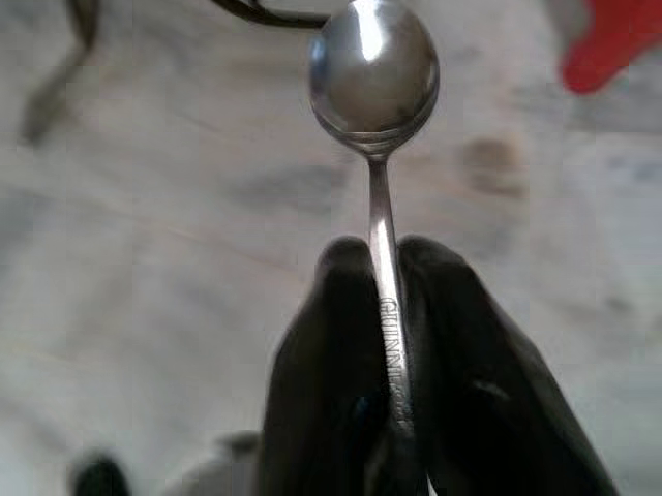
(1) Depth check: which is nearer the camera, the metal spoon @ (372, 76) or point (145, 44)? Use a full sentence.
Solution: When the metal spoon @ (372, 76) and point (145, 44) are compared by distance to the camera, the closer is the metal spoon @ (372, 76).
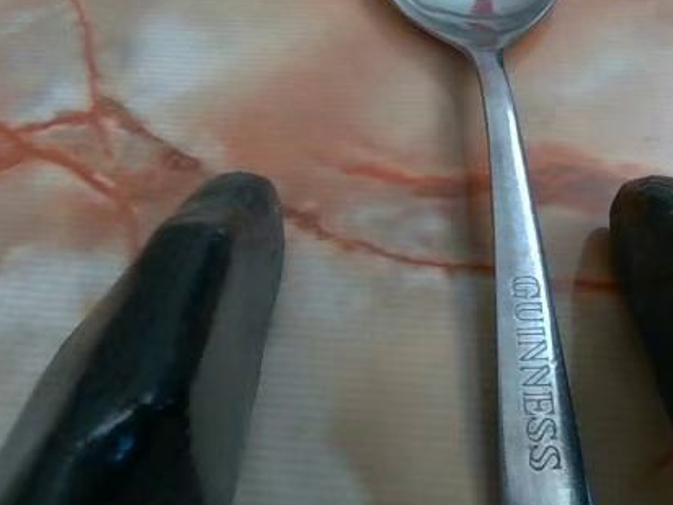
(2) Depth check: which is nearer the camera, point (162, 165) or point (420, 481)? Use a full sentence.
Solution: When point (162, 165) and point (420, 481) are compared by distance to the camera, the closer is point (420, 481).
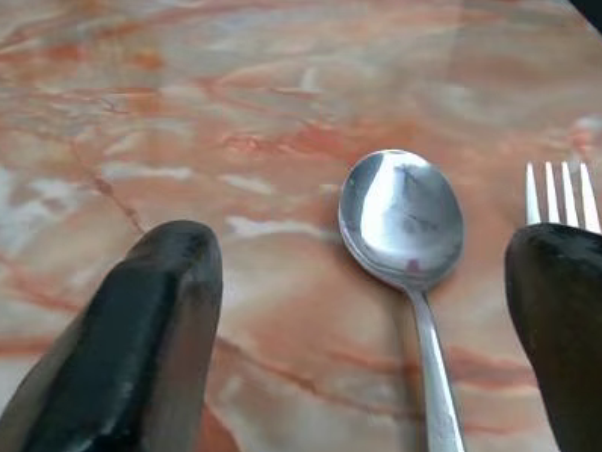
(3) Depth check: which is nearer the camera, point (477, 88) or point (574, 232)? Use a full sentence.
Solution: When point (477, 88) and point (574, 232) are compared by distance to the camera, the closer is point (574, 232).
